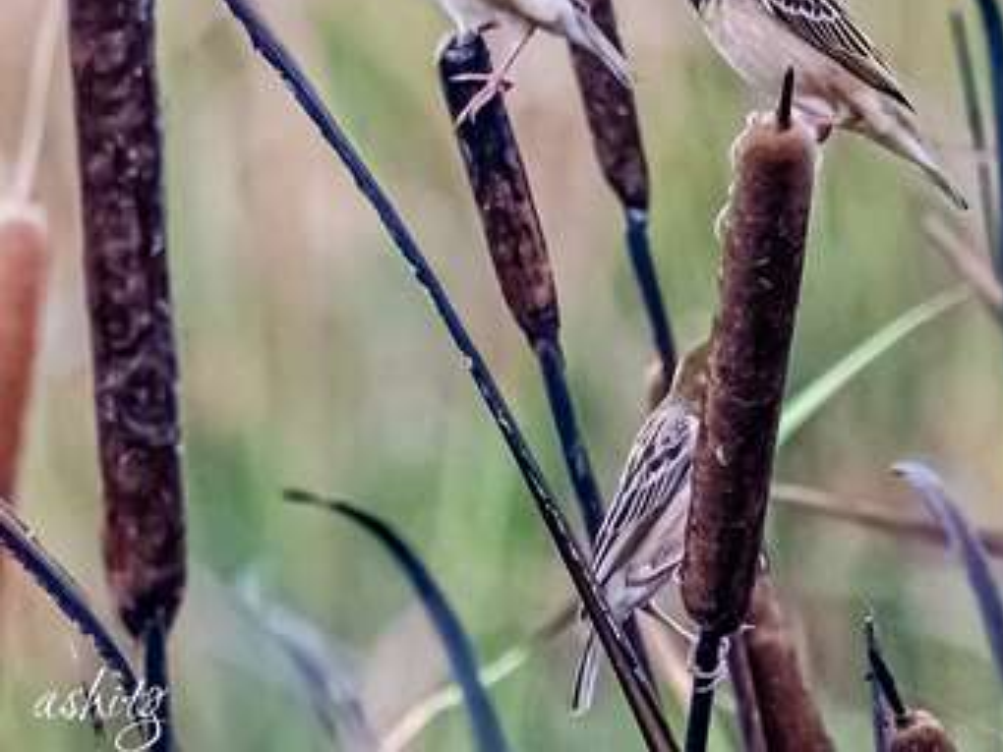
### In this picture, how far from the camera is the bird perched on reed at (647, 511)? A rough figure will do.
102 cm

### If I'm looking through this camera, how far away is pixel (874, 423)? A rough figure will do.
125 cm

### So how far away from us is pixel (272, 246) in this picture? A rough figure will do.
123 cm

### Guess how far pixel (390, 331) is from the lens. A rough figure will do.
123 cm

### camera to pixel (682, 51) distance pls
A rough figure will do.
122 cm

